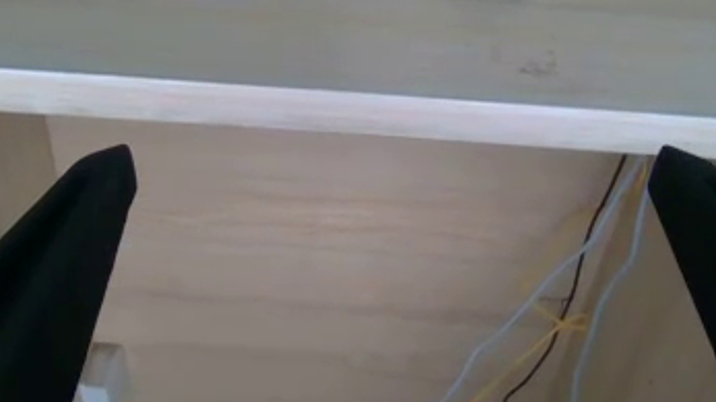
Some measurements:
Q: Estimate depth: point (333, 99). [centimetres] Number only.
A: 25.7
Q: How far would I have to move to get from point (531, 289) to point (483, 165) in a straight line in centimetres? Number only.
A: 22.6
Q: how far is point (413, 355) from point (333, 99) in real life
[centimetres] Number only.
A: 83.0
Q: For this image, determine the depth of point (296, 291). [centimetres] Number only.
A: 95.2
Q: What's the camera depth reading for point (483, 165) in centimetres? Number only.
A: 82.3
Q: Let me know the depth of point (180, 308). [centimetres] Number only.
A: 97.2
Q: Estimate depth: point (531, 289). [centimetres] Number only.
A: 94.7
